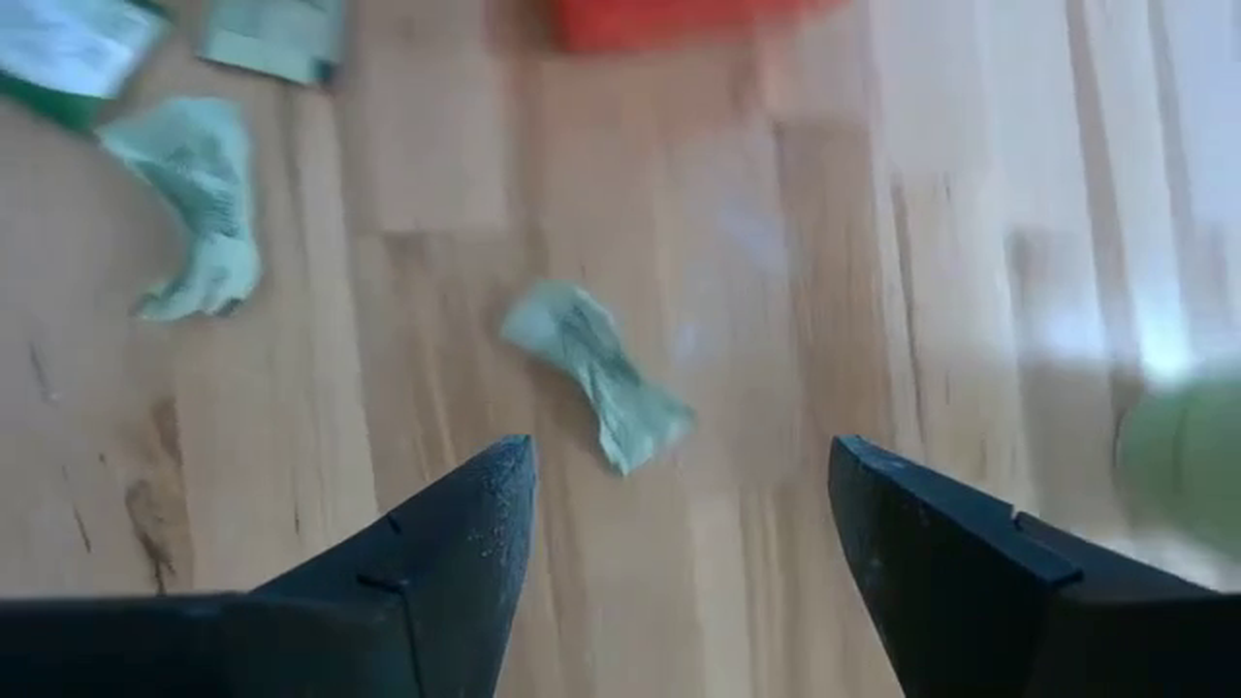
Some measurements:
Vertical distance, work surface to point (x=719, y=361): 0.0cm.
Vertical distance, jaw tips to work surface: 8.1cm.
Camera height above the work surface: 18.4cm.
